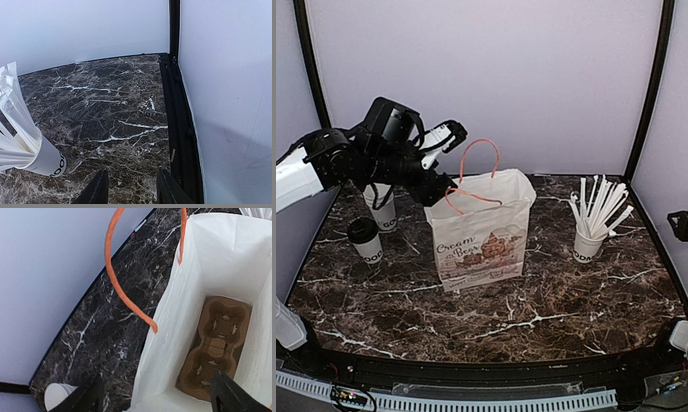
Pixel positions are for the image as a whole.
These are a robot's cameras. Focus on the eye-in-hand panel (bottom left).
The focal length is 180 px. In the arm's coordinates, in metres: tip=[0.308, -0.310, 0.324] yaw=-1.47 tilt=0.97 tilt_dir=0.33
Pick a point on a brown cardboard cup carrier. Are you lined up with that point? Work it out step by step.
Brown cardboard cup carrier: pixel (213, 345)
Going straight down, the gripper lands at: (202, 378)
Gap right in the picture ≈ 0.031 m
Gap up in the picture ≈ 0.063 m
Picture right, in the arm's axes = (cos(yaw), sin(yaw)) = (cos(-1.47), sin(-1.47)) = (0.101, -0.995)
Picture up, in the arm's axes = (-sin(yaw), cos(yaw)) = (0.995, 0.101)
Move = gap right * picture right + gap up * picture up = 0.031 * (0.101, -0.995) + 0.063 * (0.995, 0.101) = (0.066, -0.024) m
New position = tip + move = (0.308, -0.310) + (0.066, -0.024) = (0.374, -0.334) m
Distance to move = sqrt(0.066^2 + (-0.024)^2) = 0.070 m
Lined up (within 0.02 m)? 0.070 >= 0.02, so no
